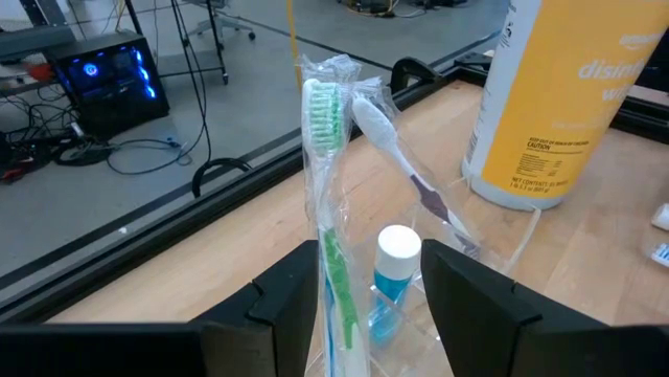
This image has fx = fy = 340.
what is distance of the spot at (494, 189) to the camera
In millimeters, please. 324 mm
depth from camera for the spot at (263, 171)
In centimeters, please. 34.9 cm
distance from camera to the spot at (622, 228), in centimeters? 30.9 cm
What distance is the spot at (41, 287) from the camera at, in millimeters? 244 mm
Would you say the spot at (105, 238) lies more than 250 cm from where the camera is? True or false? False
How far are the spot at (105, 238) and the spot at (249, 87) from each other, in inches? 59.3 in
